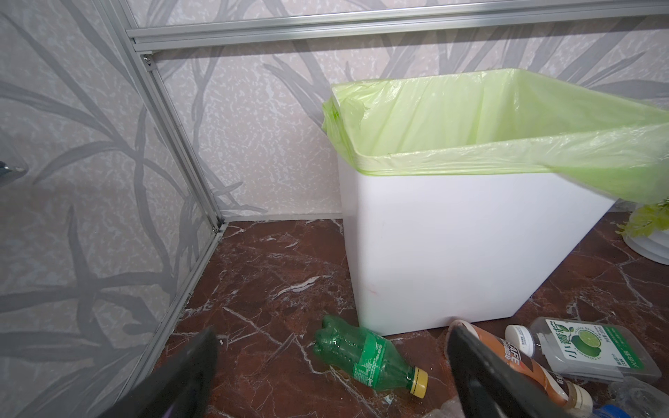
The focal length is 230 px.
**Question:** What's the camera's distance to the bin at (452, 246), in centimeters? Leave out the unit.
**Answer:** 25.6

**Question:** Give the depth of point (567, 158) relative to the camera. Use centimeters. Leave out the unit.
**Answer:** 19.7

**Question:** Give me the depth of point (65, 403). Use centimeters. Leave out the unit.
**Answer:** 32.5

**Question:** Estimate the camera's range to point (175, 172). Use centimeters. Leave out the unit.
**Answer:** 53.9

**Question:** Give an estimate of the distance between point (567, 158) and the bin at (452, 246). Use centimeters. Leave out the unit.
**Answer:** 11.9

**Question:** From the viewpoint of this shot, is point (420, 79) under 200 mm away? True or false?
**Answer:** false

